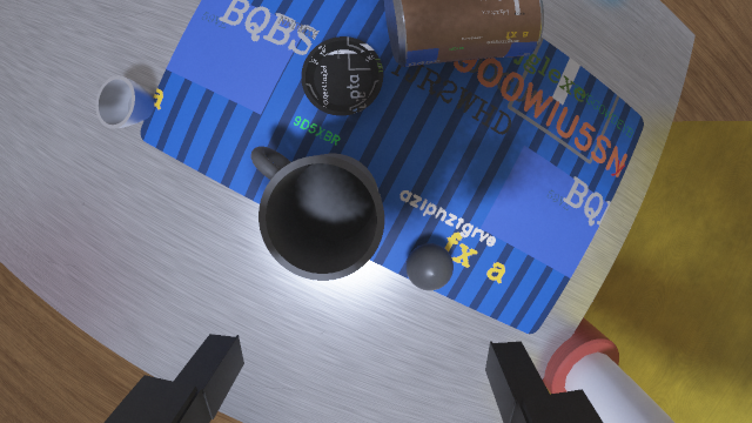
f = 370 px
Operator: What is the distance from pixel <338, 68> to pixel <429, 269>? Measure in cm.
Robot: about 17.9 centimeters
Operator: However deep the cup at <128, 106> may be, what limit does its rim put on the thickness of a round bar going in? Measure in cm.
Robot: about 3.9 centimeters
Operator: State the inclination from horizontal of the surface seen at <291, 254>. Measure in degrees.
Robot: about 90°
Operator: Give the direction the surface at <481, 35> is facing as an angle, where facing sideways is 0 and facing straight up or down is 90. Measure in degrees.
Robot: about 45°
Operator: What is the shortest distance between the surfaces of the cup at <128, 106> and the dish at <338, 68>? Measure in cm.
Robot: about 13.9 centimeters
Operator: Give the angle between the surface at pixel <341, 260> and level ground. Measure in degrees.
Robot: about 90°
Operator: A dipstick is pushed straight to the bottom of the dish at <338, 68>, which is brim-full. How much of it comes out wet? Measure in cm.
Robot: about 0.8 centimeters
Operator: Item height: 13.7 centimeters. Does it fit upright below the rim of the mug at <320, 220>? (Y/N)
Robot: N
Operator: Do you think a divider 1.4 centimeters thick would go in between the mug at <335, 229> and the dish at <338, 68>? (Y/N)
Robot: Y
